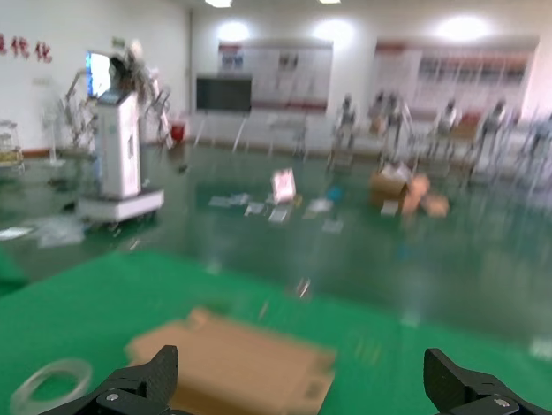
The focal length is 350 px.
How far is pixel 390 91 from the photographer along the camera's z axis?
21.499 ft

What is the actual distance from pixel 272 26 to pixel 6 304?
24.727 ft

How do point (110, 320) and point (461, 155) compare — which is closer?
point (110, 320)

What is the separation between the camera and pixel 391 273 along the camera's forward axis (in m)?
2.73

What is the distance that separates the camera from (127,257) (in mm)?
973

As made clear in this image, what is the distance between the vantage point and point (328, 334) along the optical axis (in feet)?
2.31

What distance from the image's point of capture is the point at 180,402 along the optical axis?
1.656 feet

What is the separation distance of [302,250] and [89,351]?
2.50 metres

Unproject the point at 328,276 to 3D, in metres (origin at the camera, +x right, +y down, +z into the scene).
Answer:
(0.395, 0.521, 2.617)

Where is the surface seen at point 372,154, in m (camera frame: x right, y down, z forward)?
(1.859, -1.024, 6.658)

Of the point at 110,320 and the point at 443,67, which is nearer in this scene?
the point at 110,320

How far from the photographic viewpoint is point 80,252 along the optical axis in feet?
8.41

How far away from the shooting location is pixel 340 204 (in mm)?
4582

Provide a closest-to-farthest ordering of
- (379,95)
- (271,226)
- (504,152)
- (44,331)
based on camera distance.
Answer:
(44,331) < (271,226) < (504,152) < (379,95)

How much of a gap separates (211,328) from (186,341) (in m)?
0.07

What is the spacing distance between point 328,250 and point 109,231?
1931 mm

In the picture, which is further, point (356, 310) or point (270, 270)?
point (270, 270)

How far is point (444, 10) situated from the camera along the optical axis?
235.93 inches

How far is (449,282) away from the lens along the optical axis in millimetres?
2655

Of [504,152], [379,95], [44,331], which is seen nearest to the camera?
[44,331]

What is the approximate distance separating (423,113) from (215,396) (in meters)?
6.87

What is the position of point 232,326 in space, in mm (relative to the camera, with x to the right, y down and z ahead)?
(-88, 241, 705)

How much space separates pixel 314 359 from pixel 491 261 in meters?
3.13
